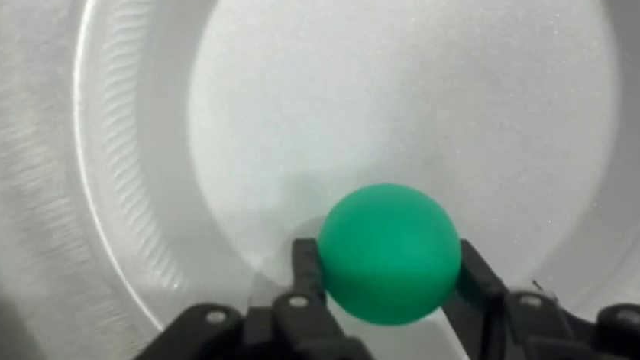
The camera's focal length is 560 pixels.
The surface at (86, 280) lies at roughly 199 millimeters from the camera.
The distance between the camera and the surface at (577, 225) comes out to 217 millimeters.
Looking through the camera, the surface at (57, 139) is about 188 millimeters away.
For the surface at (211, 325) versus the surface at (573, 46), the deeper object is the surface at (573, 46).
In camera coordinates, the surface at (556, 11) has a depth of 201 millimeters.
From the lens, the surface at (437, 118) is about 203 millimeters away.
